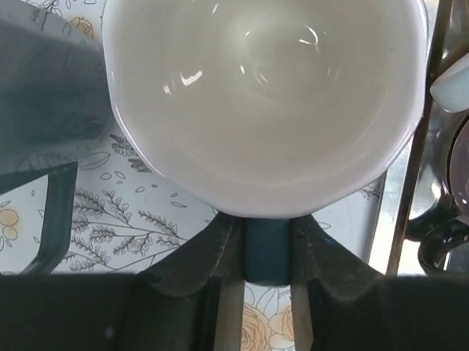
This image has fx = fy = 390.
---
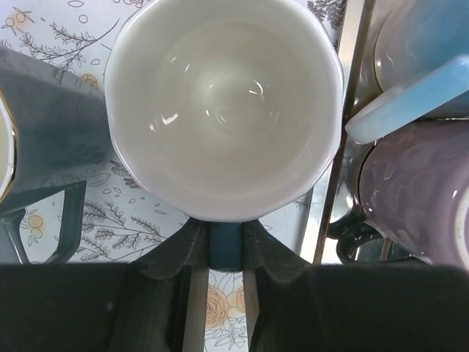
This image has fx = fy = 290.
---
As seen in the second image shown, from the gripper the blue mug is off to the left.
